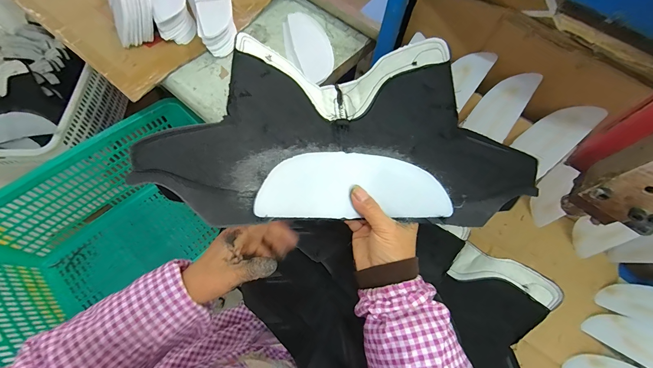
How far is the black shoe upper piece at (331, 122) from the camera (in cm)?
29.8
